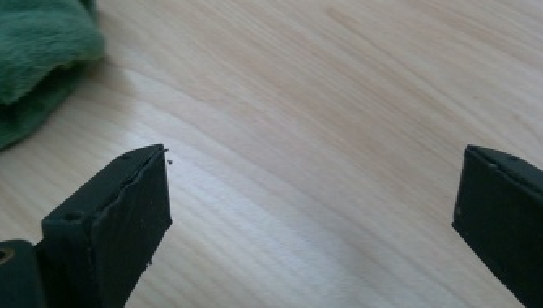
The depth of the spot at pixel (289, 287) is 14.3 cm.
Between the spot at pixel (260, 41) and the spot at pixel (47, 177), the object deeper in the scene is the spot at pixel (260, 41).
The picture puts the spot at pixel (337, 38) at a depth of 19.6 cm.
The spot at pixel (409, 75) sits 18.7 cm from the camera.
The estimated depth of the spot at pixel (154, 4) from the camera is 20.2 cm.
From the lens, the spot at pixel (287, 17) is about 20.1 cm away.
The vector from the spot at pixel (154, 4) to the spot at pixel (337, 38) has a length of 10.8 cm.
